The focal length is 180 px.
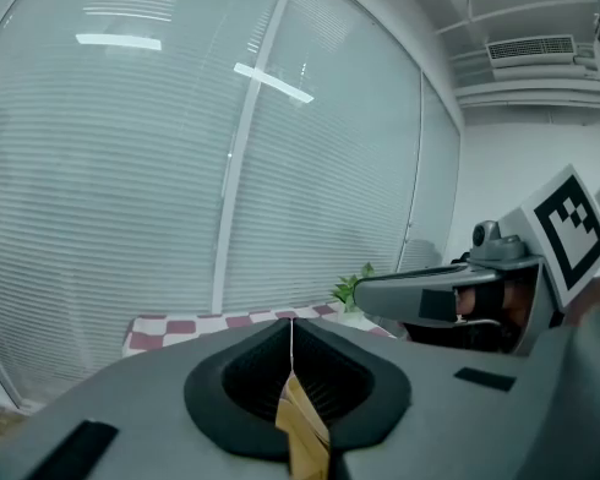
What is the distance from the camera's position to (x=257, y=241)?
1.991 ft

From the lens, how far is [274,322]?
0.339ft

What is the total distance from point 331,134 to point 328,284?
646 millimetres

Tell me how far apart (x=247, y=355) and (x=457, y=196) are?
7.778 feet

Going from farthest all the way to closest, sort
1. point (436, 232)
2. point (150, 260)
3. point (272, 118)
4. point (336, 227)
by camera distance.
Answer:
point (436, 232) → point (336, 227) → point (272, 118) → point (150, 260)

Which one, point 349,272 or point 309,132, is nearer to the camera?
point 309,132

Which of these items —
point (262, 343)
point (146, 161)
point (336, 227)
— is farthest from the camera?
point (336, 227)

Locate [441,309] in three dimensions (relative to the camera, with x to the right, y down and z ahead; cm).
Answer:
(8.8, 4.4, 9.7)

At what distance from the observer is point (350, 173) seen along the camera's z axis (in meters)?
0.75

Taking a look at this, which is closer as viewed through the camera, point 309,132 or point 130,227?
point 130,227

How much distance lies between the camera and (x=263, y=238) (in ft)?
2.02

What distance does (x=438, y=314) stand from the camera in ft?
0.32

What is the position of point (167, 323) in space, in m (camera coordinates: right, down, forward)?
(-0.367, 0.241, 0.423)

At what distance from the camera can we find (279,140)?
561 mm

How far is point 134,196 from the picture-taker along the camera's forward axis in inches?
14.65

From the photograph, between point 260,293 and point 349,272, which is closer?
point 260,293

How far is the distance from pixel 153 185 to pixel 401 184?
1153 mm

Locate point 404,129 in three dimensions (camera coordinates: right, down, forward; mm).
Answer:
(629, -647, 908)

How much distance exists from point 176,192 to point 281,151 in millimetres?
352

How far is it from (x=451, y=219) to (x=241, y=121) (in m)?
2.11

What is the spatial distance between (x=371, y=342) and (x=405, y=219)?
47.40 inches

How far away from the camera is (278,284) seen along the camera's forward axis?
690mm

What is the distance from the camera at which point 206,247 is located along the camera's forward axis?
51.3 cm
